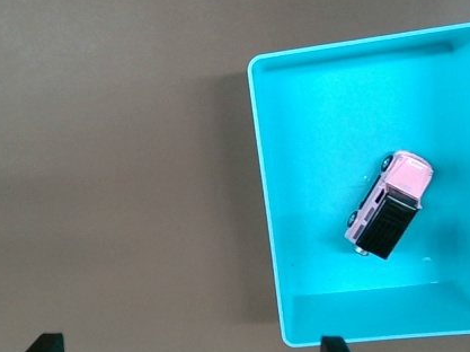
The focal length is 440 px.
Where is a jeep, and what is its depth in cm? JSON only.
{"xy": [389, 203], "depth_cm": 48.9}
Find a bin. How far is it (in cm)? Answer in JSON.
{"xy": [313, 174], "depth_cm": 54.6}
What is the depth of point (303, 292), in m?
0.582
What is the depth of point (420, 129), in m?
0.521
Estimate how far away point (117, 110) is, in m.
0.550
